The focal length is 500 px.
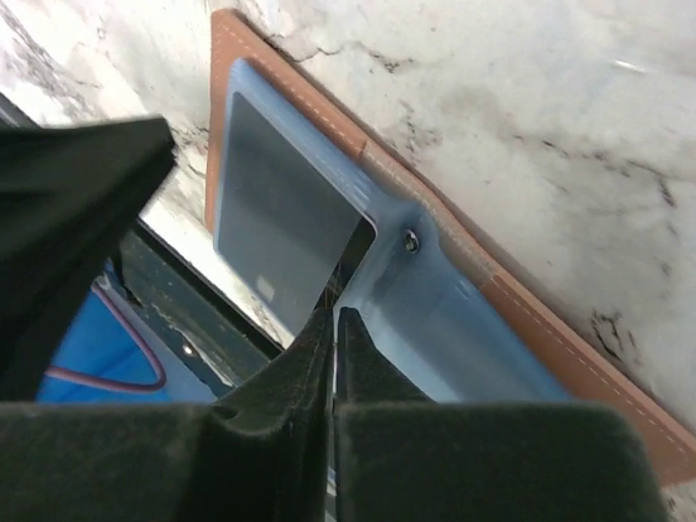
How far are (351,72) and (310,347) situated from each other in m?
0.064

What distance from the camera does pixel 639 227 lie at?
87mm

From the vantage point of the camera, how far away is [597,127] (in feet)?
0.272

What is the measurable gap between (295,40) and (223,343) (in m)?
0.227

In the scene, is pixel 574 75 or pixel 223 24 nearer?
pixel 574 75

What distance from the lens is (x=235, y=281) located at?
239 mm

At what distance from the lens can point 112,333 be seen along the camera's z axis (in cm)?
49.1

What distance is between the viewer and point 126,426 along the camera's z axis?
33 mm

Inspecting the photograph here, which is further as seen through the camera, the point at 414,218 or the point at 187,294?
the point at 187,294

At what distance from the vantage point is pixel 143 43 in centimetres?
17.9

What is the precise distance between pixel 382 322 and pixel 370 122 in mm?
57

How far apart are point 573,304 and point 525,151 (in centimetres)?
3.6

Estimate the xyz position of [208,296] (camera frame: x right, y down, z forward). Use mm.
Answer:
(-83, 21, 296)

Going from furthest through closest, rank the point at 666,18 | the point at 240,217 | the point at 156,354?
the point at 156,354 > the point at 240,217 > the point at 666,18

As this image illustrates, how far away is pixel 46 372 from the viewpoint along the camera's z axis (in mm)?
125

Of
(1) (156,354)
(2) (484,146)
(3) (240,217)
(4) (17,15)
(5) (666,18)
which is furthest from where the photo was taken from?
(1) (156,354)

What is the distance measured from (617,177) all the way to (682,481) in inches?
2.83

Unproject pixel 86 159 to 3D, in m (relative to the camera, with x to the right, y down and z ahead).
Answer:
(-0.069, -0.027, 0.131)

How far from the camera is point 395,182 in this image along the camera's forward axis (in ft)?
0.389

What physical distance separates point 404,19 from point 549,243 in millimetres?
55

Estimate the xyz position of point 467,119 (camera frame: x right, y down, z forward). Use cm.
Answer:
(2.4, -2.9, 10.0)

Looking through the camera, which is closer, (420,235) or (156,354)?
(420,235)

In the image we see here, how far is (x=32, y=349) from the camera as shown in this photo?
4.66 inches
